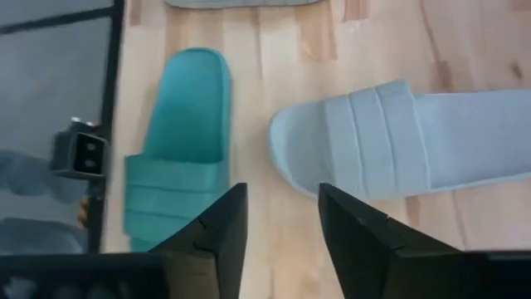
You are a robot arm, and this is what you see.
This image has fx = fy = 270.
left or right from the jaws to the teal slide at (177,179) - left
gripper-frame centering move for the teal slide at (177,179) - 0.084 m left; 0.051 m down
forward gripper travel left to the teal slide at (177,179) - 0.109 m
